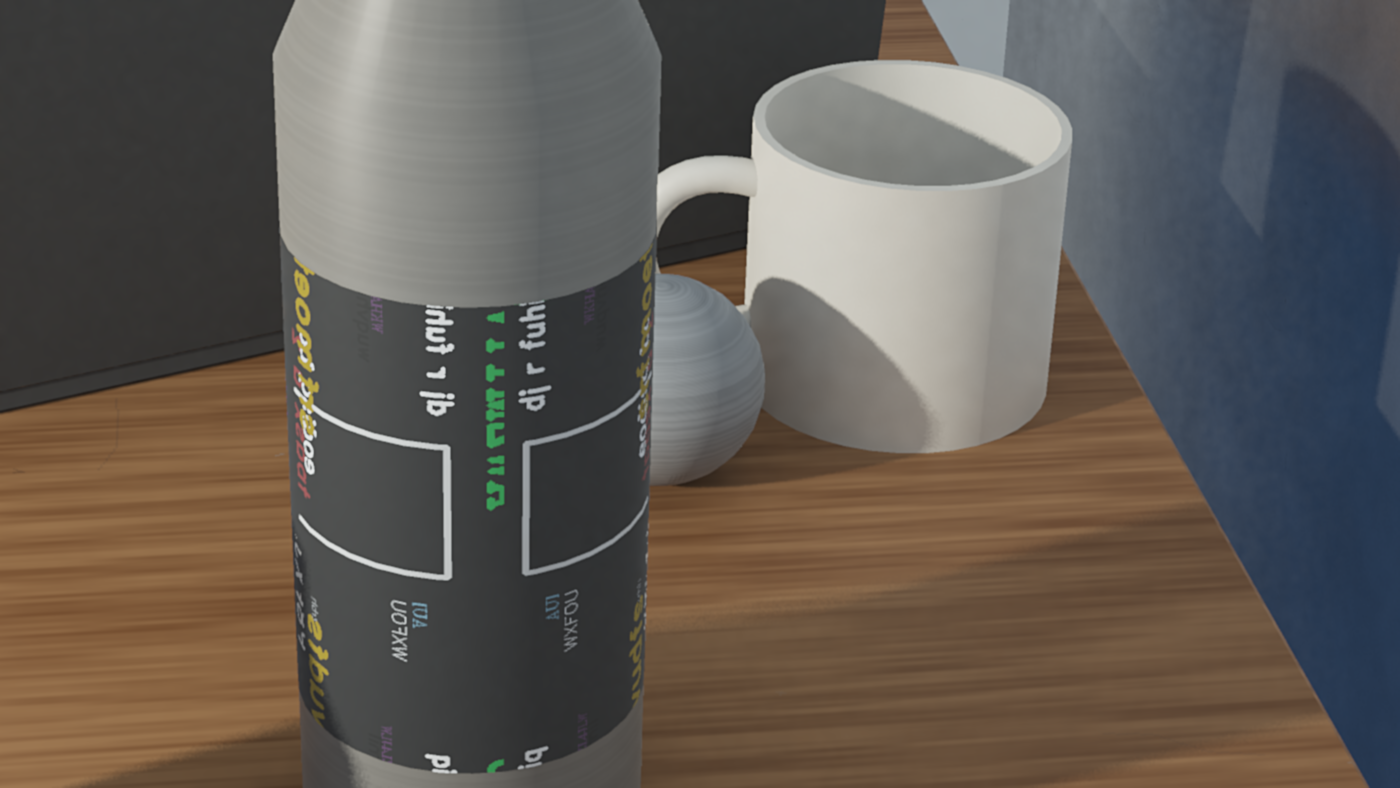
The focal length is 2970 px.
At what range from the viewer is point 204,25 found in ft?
2.580

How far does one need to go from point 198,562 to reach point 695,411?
0.438 feet

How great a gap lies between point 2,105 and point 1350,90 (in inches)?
16.29

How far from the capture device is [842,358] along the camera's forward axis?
31.96 inches

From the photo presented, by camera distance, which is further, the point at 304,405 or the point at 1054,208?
the point at 1054,208

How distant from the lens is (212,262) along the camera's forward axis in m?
0.830

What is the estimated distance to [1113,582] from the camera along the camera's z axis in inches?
30.22

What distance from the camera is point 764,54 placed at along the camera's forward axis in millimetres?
887

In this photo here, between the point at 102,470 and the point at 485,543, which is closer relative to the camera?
the point at 485,543

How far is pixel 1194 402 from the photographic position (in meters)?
1.093

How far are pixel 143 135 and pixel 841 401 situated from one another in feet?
0.665

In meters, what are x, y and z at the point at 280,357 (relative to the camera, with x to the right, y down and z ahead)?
(-0.121, -0.011, 0.858)

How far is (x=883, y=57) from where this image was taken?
106.8 cm

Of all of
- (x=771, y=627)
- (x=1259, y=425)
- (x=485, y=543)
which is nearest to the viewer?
(x=485, y=543)

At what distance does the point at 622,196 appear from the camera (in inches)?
22.58

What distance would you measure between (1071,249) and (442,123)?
0.729m

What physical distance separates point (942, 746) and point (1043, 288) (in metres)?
0.167

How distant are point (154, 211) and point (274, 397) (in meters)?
0.064

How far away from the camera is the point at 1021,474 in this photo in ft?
2.670

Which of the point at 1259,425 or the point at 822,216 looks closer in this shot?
the point at 822,216

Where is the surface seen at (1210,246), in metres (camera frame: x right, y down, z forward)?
(0.183, -0.053, 1.066)

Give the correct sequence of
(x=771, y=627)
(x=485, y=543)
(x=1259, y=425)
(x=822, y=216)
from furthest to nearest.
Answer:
(x=1259, y=425), (x=822, y=216), (x=771, y=627), (x=485, y=543)

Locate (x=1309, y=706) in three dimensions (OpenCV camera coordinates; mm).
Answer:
(148, 76, 722)
